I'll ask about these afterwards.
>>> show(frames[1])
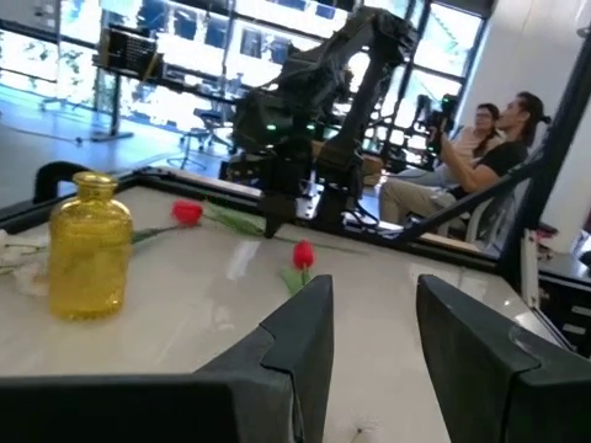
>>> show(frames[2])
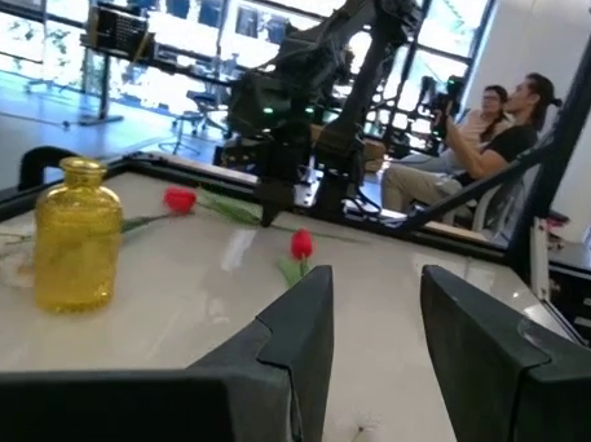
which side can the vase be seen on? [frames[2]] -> left
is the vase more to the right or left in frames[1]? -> left
